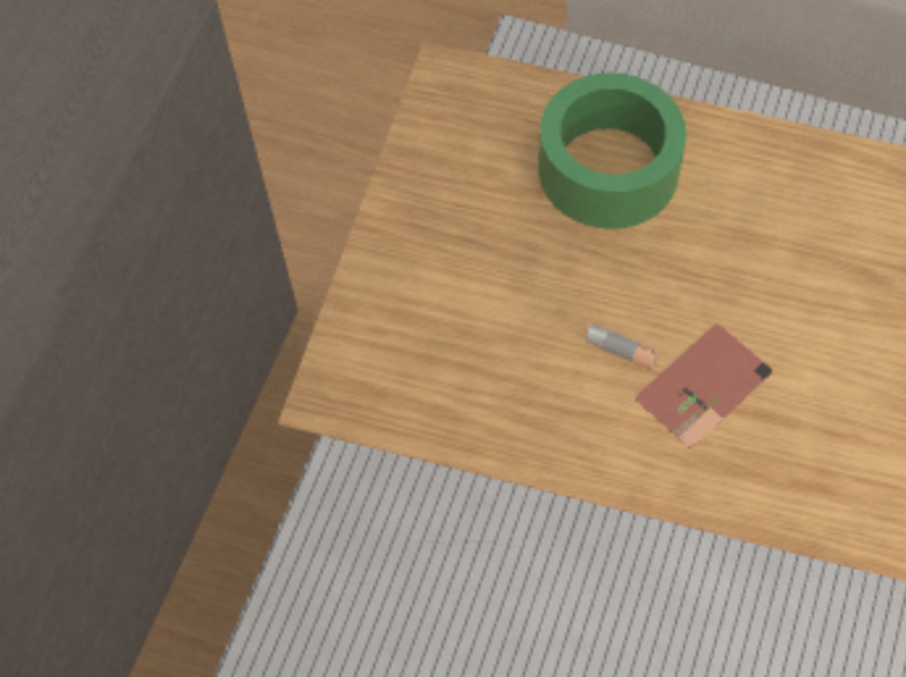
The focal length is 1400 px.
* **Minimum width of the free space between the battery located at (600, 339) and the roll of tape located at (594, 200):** 9cm
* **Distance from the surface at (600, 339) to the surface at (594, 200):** 10cm
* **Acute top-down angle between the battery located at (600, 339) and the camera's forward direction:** 59 degrees
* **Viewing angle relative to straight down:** 29 degrees
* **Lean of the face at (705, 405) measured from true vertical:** 90 degrees
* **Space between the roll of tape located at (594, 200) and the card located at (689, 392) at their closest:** 10cm
